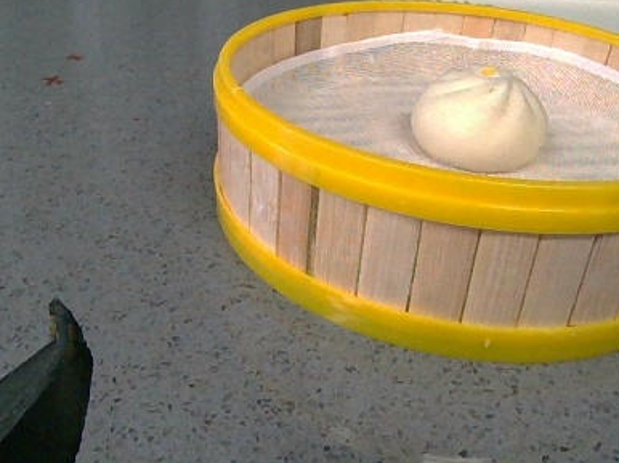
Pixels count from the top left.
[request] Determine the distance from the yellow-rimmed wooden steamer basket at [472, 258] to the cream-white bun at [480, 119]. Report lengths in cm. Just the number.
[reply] 9.7
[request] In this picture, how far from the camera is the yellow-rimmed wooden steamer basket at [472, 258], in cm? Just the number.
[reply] 18.9
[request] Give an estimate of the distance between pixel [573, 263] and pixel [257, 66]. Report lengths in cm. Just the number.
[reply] 16.9
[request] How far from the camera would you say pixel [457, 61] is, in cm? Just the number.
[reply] 35.7
